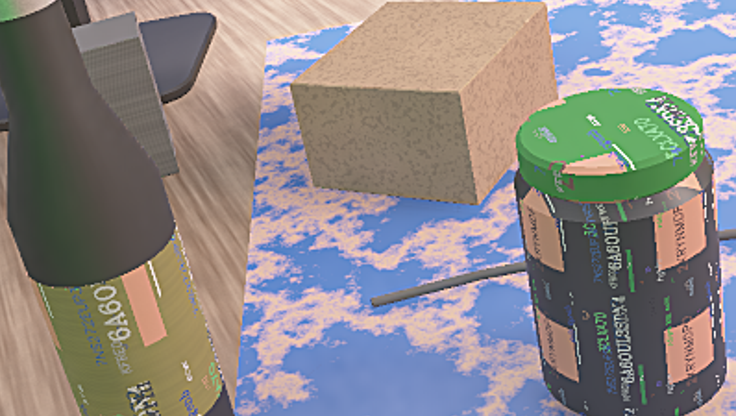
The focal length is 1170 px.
What's the depth to the box near (x=426, y=98)?
That's 62.2 cm.
Determine the distance from the bottle near (x=104, y=254) to the box near (x=426, y=98).
Around 25.4 cm, point to point.
camera to the bottle near (x=104, y=254) distance pls
I'd say 41.4 cm.
Depth order question: does the surface at (x=613, y=237) come after the surface at (x=318, y=2) going away from the camera?
no
camera to the surface at (x=298, y=63) distance pls
About 87.1 cm from the camera.
depth of the surface at (x=111, y=217)
The surface at (x=111, y=217) sits about 41.0 cm away.
what depth is the surface at (x=662, y=344) at
It's 44.9 cm away.
Under 47 cm from the camera, the surface at (x=405, y=45)?
no
